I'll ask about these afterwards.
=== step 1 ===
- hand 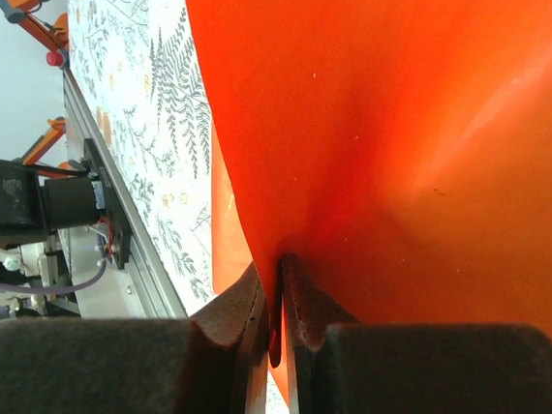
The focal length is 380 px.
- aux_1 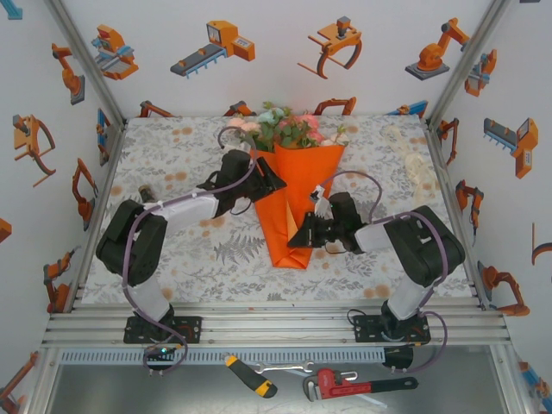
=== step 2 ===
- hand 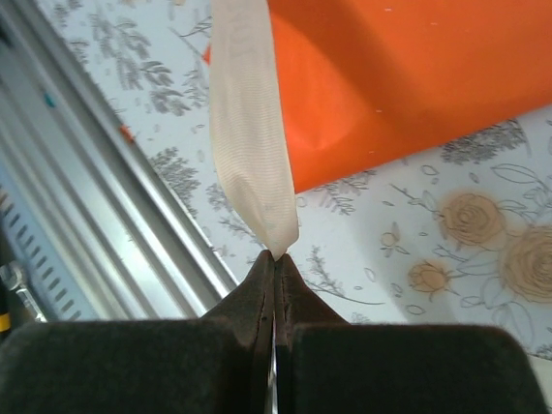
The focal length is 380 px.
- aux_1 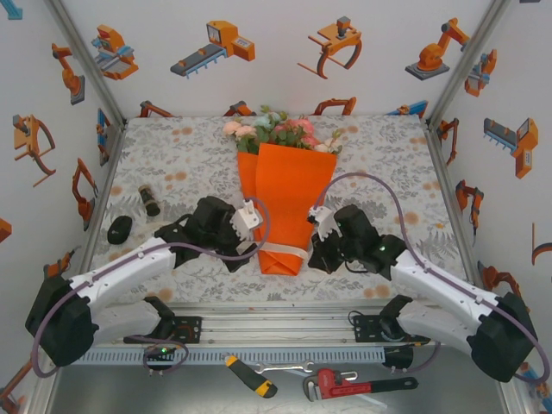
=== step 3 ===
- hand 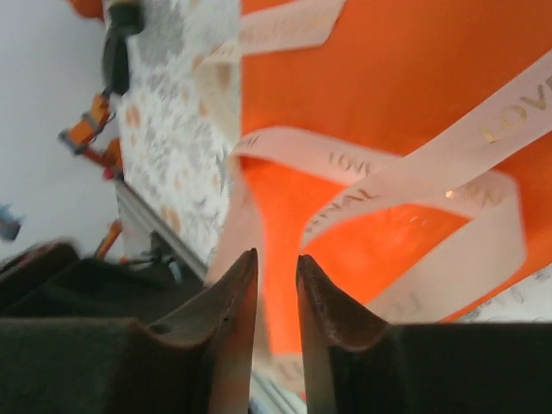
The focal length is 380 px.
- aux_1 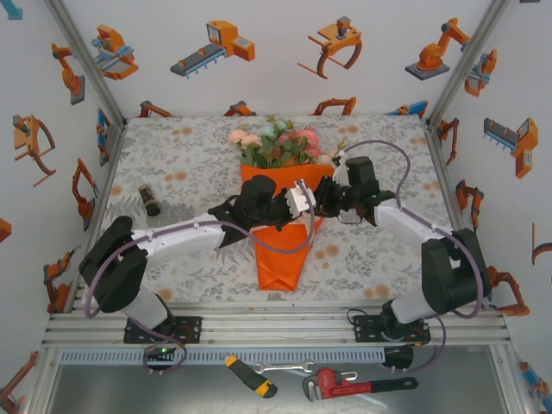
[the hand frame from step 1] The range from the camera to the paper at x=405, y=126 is 123mm.
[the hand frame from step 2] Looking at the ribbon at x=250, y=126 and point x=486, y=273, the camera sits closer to the ribbon at x=250, y=126.
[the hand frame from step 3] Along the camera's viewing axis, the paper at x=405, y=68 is 172mm out.
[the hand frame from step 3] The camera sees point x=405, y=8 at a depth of 165mm.
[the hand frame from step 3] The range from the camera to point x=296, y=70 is 221mm.
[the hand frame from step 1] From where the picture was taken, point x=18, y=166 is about 419mm away.
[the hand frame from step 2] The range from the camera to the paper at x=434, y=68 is 170mm.
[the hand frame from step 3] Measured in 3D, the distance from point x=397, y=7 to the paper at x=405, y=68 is 26mm.
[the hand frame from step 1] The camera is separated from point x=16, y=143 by 696mm.
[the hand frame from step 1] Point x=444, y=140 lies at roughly 114mm from the camera.
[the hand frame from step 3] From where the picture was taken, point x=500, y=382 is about 30mm away.
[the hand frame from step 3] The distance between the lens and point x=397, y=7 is 167mm.
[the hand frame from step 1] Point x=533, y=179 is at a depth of 98mm.
